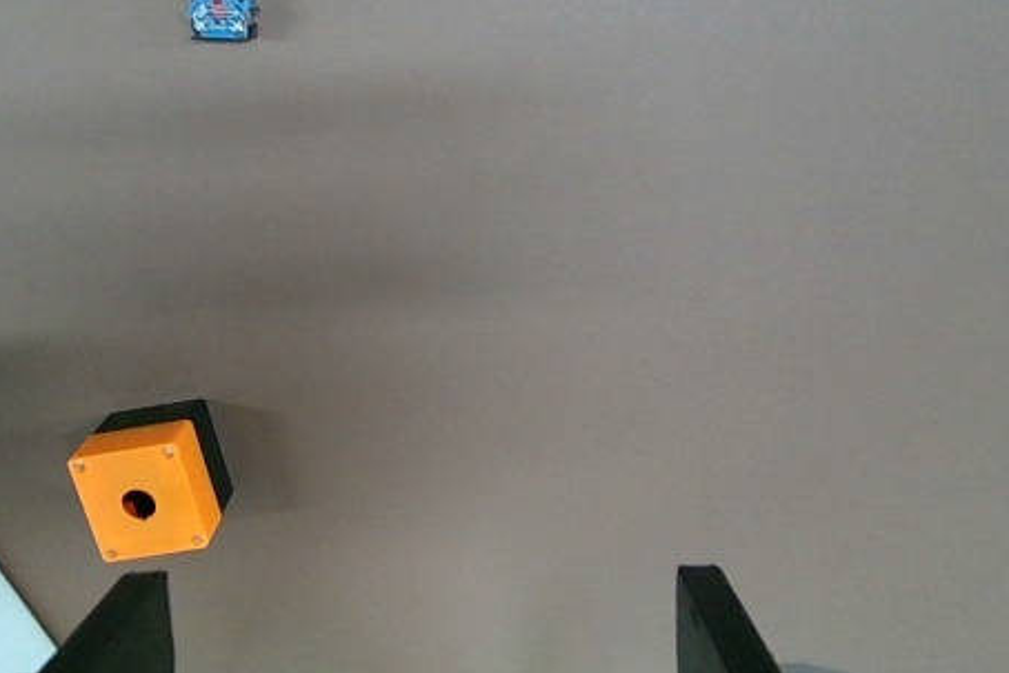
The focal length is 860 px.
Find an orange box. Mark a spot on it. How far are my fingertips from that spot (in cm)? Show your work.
Where the fingertips would meet: pixel (424, 580), depth ≈ 16.4 cm
Orange box: pixel (152, 476), depth ≈ 54.0 cm
Forward = object depth − fingertip depth = 54.0 − 16.4 = 37.6 cm
Right of the fingertips ≈ -19.6 cm
Down from the fingertips ≈ 7.2 cm
Straight-line distance = √(forward² + right² + down²) = √(37.6² + (-19.6)² + 7.2²) = 43.0 cm
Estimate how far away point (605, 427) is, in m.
0.60
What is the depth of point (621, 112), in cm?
53.4
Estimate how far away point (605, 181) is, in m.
0.55
